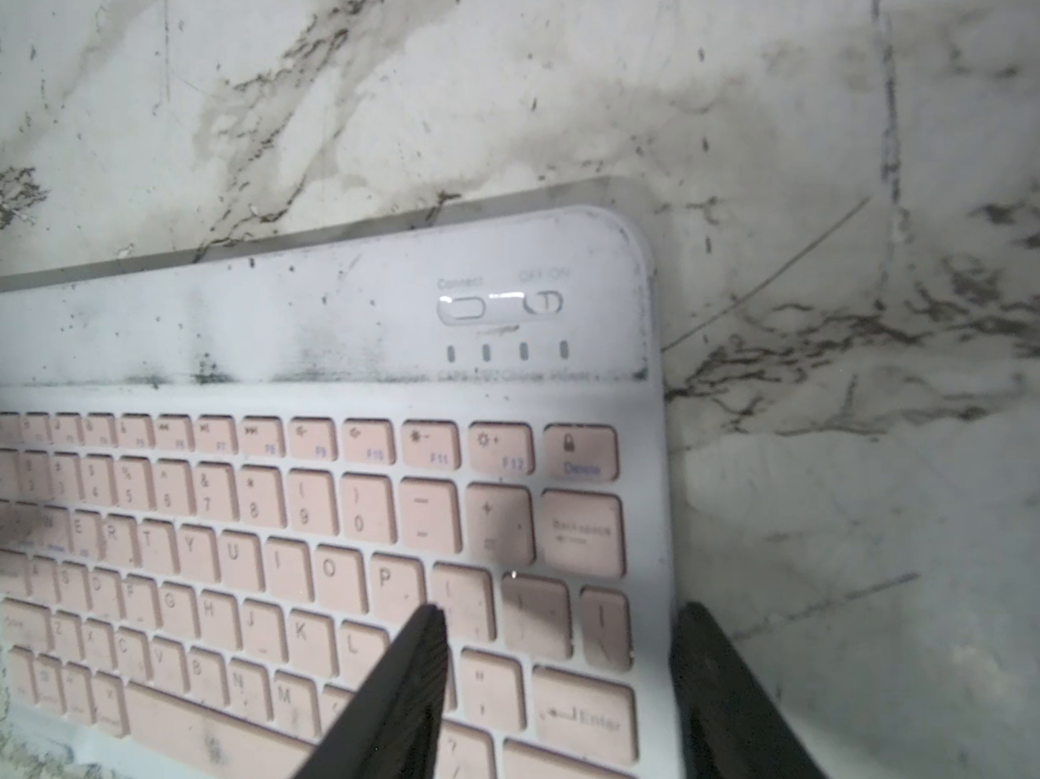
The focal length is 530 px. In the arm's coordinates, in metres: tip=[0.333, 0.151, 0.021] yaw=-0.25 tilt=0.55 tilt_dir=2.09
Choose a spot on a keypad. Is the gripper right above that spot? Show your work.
Keypad: pixel (283, 521)
Going straight down, the gripper lands at: (569, 633)
Offset right in the picture ≈ -0.073 m
Offset up in the picture ≈ 0.008 m
Picture right, in the arm's axes = (cos(yaw), sin(yaw)) = (cos(-0.25), sin(-0.25)) = (0.969, -0.247)
Picture up, in the arm's axes = (-sin(yaw), cos(yaw)) = (0.247, 0.969)
Move = offset right × picture right + offset up × picture up = -0.073 × (0.969, -0.247) + 0.008 × (0.247, 0.969) = (-0.069, 0.026) m
Target = tip + move = (0.333, 0.151) + (-0.069, 0.026) = (0.264, 0.177) m
Distance to move = √((-0.069)² + 0.026²) = 0.074 m
Lined up (within 0.02 m)? 0.074 ≥ 0.02, so no
